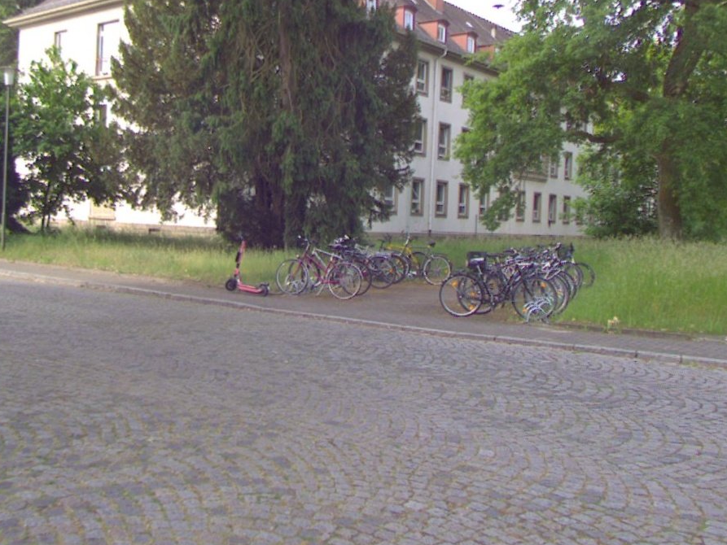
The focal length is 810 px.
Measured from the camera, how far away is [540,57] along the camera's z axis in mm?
32309

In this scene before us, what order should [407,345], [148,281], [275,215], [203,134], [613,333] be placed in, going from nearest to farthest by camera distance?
[407,345] → [613,333] → [148,281] → [203,134] → [275,215]

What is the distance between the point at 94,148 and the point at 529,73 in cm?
1705

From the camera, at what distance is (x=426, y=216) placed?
50071 millimetres

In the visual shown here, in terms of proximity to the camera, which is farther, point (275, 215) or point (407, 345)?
point (275, 215)

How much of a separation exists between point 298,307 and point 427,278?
669 centimetres

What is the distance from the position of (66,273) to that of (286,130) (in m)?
6.57

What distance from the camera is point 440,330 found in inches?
483

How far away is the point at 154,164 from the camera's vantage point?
23.8 metres

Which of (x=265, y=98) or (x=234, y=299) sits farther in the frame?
(x=265, y=98)

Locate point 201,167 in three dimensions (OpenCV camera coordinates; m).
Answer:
(-4.35, -2.73, 21.27)

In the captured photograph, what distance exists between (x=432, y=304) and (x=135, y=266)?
25.7 ft

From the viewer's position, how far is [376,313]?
13706 mm

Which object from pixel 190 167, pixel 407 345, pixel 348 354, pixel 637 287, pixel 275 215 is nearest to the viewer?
pixel 348 354

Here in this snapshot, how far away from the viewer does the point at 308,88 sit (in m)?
21.2

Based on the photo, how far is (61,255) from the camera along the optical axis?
2132 cm

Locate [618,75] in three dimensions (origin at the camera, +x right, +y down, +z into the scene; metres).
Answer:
(9.67, -7.38, 32.66)

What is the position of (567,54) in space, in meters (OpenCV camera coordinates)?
(7.92, -8.33, 33.23)

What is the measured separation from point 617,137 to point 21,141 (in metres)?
23.9

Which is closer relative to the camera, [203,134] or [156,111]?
[203,134]

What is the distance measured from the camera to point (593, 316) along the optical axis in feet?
43.4

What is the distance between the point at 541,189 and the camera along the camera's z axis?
63.9m

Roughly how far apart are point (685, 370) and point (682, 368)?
238 millimetres
